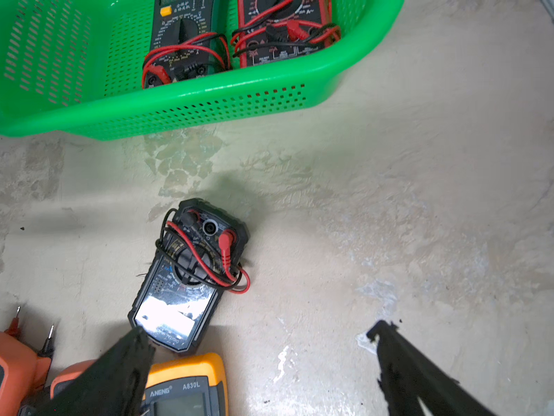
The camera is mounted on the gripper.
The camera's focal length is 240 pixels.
Tell me whether the yellow ANENG multimeter @ (185, 387) is left or right of the end effector. left
How far away from the fingertips is the black multimeter @ (185, 19)? Answer in cm. Number only. 30.6
For alignment with the green basket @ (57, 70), is a rightward move of the end effector required? Return a boolean. False
Up or down, in the image from the gripper's camera, to point the fingers at the green basket? up
How far forward until the jaws are level with the yellow ANENG multimeter @ (185, 387)? Answer in cm. Number only. 4.7
